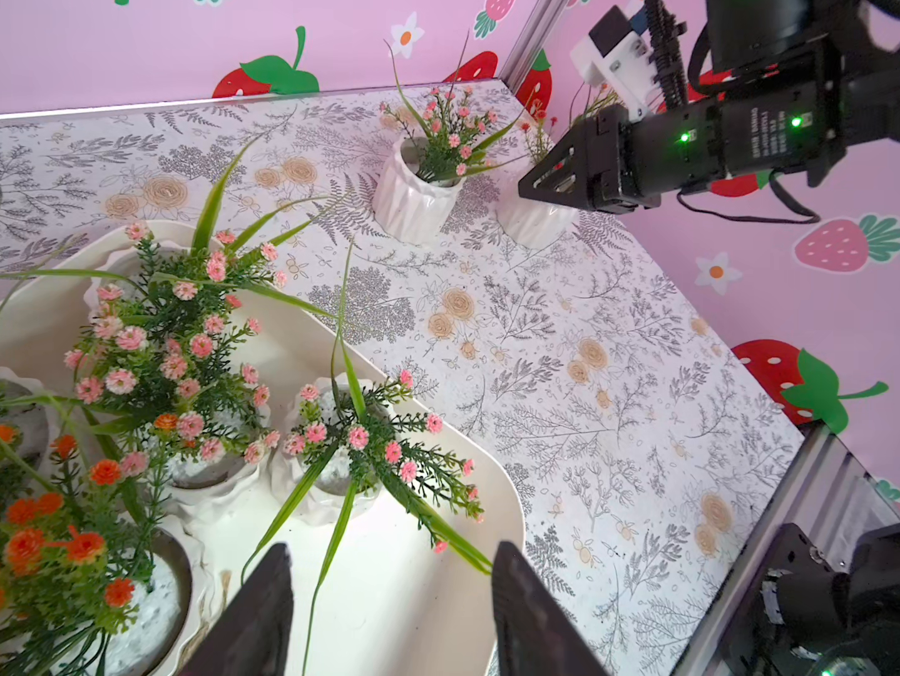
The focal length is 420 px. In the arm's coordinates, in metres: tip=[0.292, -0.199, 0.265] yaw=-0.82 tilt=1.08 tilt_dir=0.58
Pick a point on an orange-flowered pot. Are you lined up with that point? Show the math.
Orange-flowered pot: pixel (151, 607)
Where the gripper would land if it went straight down: (290, 597)
Gap right in the image ≈ -0.078 m
Gap up in the image ≈ -0.007 m
Image right, in the arm's axes = (cos(yaw), sin(yaw)) = (cos(-0.82), sin(-0.82)) = (0.682, -0.731)
Image up, in the arm's axes = (-sin(yaw), cos(yaw)) = (0.731, 0.682)
Move = gap right × image right + gap up × image up = -0.078 × (0.682, -0.731) + (-0.007) × (0.731, 0.682) = (-0.058, 0.052) m
Target = tip + move = (0.292, -0.199) + (-0.058, 0.052) = (0.234, -0.147) m
Length of the move = √((-0.058)² + 0.052²) = 0.078 m
Lined up (within 0.02 m)? 0.078 ≥ 0.02, so no
